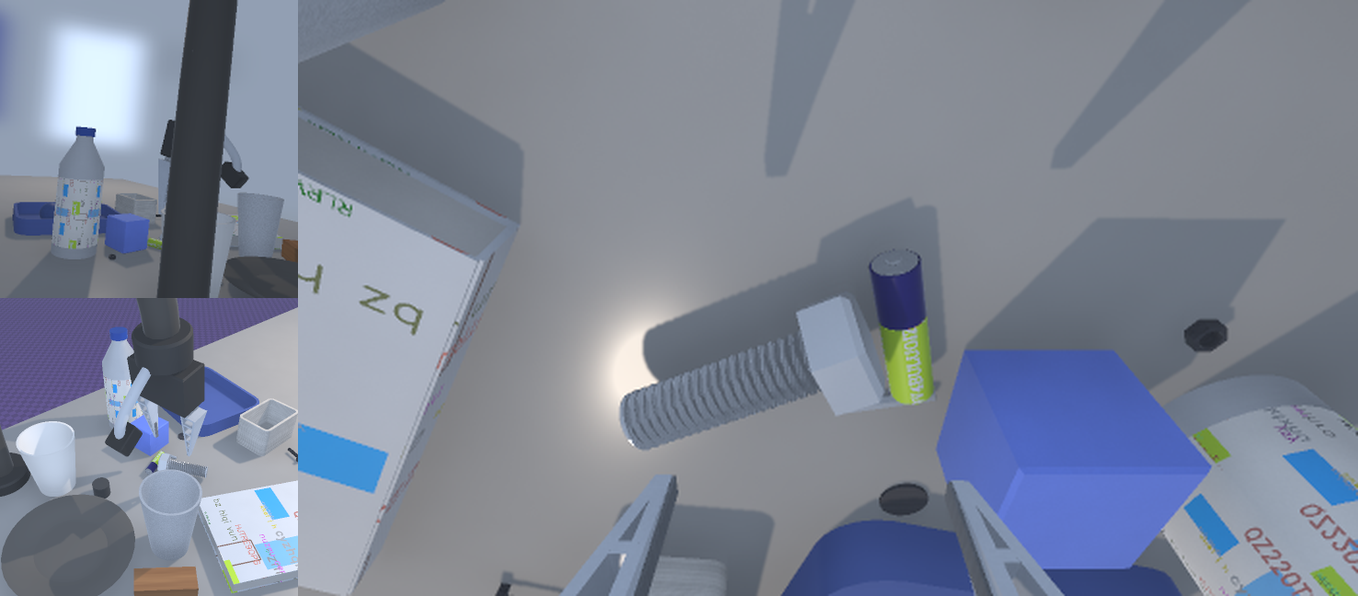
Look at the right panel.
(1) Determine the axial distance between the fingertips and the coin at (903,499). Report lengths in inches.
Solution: approximately 2.8 in
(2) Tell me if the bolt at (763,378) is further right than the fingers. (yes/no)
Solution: no
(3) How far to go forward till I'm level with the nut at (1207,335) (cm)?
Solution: approximately 6.1 cm
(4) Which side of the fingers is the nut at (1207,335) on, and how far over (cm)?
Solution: right 13.1 cm
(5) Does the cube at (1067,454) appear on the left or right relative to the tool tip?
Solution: right
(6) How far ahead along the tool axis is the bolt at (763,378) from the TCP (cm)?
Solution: approximately 3.3 cm
